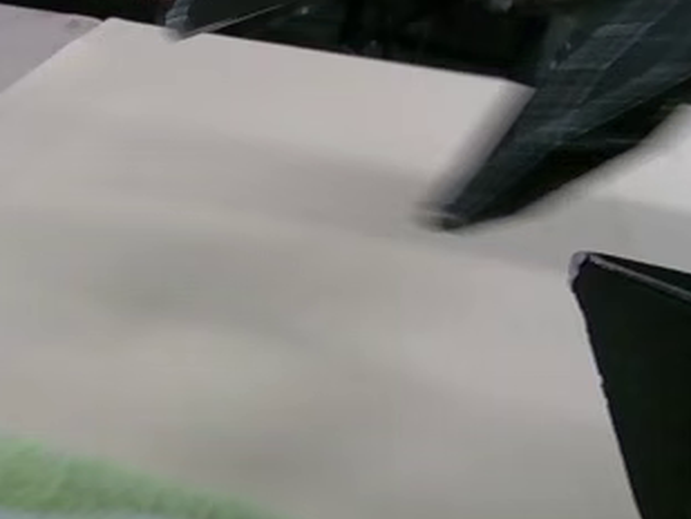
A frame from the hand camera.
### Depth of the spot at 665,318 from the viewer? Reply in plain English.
The spot at 665,318 has a depth from the camera of 9.1 centimeters.

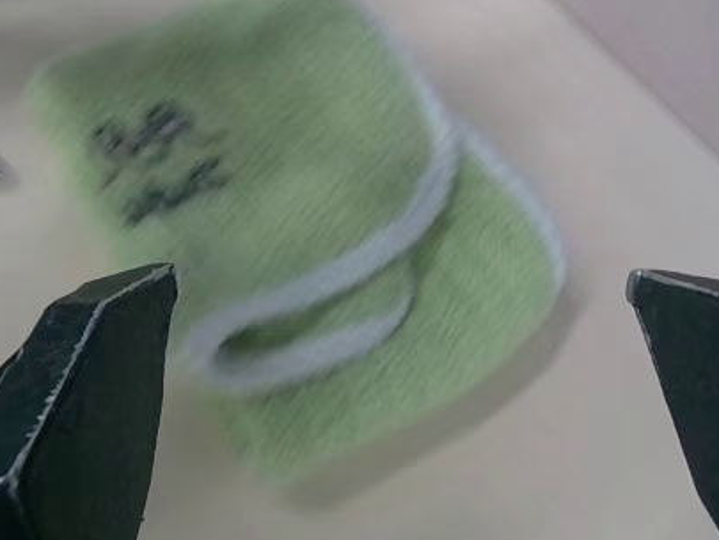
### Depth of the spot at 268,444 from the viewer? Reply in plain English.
The spot at 268,444 has a depth from the camera of 21.1 centimeters.

